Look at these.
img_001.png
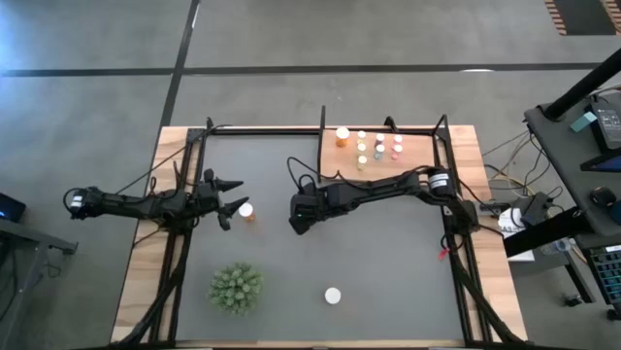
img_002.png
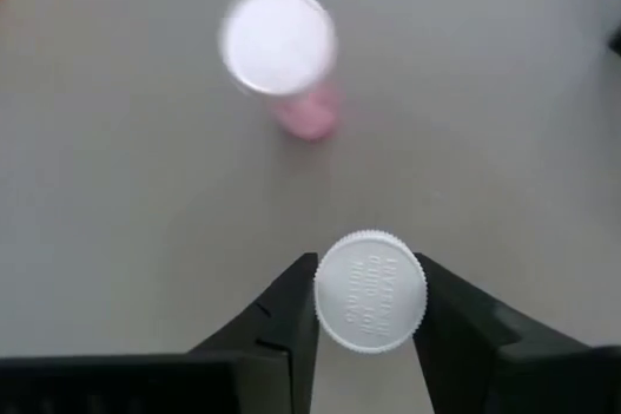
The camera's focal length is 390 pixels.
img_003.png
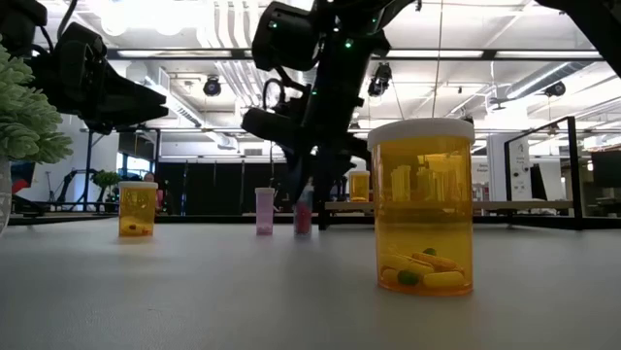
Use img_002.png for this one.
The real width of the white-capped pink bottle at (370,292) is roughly 2.5 centimetres.
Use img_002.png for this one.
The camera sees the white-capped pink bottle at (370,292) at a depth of 8.7 centimetres.
